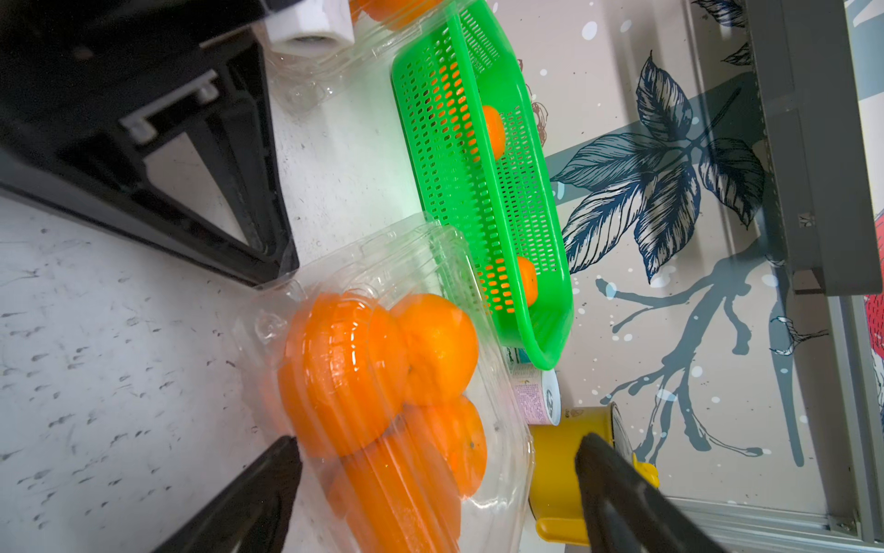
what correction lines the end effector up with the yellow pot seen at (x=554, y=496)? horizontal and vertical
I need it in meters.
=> right by 0.146, down by 0.333
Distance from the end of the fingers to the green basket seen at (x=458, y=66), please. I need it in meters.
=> 0.281
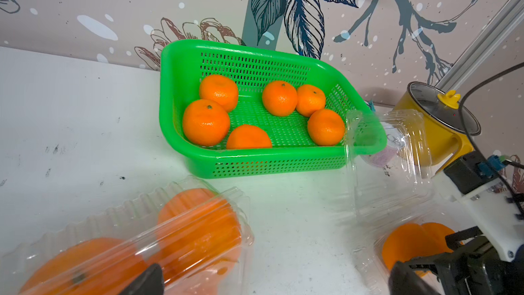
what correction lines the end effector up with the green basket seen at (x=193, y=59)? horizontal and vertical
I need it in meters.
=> left by 0.152, up by 0.024
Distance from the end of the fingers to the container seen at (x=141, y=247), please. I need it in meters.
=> 0.113
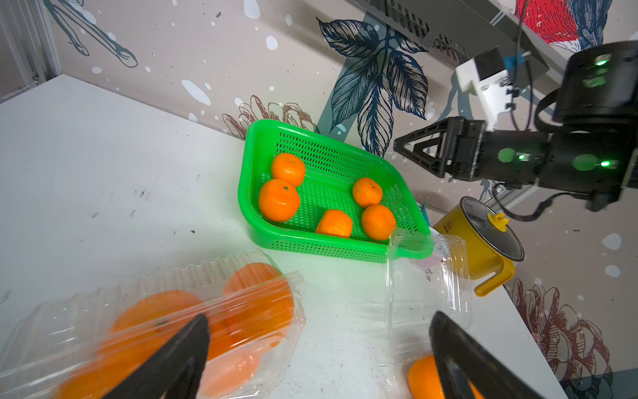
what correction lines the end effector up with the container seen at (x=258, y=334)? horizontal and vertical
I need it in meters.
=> left by 0.048, down by 0.088
